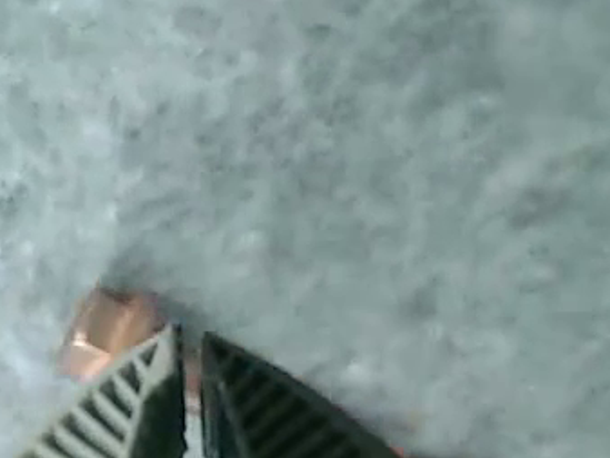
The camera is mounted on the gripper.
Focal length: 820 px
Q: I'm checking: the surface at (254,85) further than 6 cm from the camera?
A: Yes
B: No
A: A
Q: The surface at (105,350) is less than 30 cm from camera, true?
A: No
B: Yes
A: B
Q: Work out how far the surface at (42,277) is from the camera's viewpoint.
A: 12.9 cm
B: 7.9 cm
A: A
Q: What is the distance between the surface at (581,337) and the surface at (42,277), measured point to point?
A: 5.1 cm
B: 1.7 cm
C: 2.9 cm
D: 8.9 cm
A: D
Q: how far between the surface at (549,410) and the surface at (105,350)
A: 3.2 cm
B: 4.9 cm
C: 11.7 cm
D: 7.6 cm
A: D
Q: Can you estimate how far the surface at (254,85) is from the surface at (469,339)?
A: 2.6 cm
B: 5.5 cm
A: B
